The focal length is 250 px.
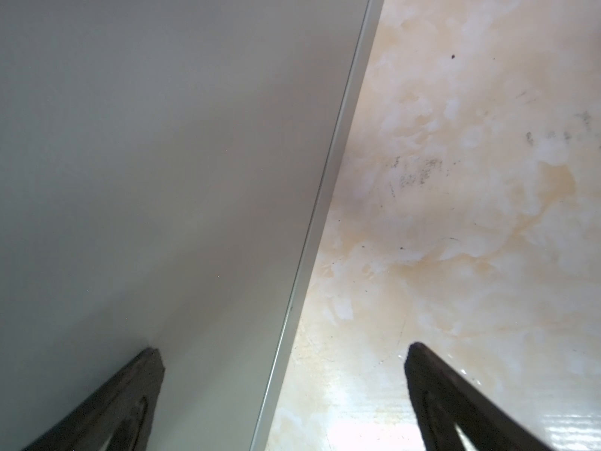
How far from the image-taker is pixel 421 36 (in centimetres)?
17.7

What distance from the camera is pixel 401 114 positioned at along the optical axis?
0.179m

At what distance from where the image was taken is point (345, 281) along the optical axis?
0.613 ft

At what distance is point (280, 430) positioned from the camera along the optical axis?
199mm

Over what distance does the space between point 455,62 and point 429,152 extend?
0.185 ft

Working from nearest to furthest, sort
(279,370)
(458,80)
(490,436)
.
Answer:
(490,436) → (458,80) → (279,370)

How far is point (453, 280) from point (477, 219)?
1.41 inches

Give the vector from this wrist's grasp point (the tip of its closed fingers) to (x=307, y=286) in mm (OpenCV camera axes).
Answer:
(12, -3, 101)

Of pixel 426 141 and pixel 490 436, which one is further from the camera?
pixel 426 141

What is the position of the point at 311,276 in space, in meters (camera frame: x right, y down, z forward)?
(0.008, 0.036, 0.198)

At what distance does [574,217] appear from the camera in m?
0.137

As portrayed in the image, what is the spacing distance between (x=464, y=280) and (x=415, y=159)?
7.6 cm

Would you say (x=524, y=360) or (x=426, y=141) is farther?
(x=426, y=141)

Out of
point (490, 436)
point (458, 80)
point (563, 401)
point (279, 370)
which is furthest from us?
point (279, 370)

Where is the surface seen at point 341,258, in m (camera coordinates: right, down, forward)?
(0.029, 0.022, 0.189)

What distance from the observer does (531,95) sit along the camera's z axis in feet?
0.487

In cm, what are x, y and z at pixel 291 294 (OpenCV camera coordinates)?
(-0.7, 4.6, 18.2)

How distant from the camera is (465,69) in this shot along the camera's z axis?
0.164 meters

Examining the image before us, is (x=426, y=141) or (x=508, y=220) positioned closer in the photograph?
(x=508, y=220)

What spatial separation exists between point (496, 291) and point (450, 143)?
85 millimetres

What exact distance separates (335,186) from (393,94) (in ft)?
0.239

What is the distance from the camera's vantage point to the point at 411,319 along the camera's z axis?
166 mm

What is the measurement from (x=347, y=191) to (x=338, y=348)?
10.6 centimetres

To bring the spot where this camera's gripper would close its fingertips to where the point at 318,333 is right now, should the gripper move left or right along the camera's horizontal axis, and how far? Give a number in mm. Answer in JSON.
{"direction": "right", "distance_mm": 20}

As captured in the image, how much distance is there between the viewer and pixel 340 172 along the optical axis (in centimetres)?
19.6

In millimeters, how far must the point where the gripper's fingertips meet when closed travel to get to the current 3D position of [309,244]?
97

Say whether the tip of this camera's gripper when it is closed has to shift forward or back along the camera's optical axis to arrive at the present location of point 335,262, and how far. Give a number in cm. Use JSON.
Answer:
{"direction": "forward", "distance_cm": 9.5}
